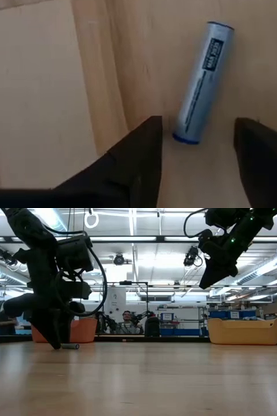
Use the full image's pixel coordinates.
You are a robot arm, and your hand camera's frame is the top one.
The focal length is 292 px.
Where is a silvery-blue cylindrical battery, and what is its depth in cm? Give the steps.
Pixel: (205, 83)
Opposite edges: (185, 143), (223, 24)
Apparent size = √((223 - 185)² + (143 - 24)²) = 125 px
Real size ≈ 4.2 cm
Distance = focal length × real size / apparent size = 292 × 4.2 / 125 = 9.8 cm
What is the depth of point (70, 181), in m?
0.061
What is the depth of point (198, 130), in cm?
9.8
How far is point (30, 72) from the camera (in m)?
0.108
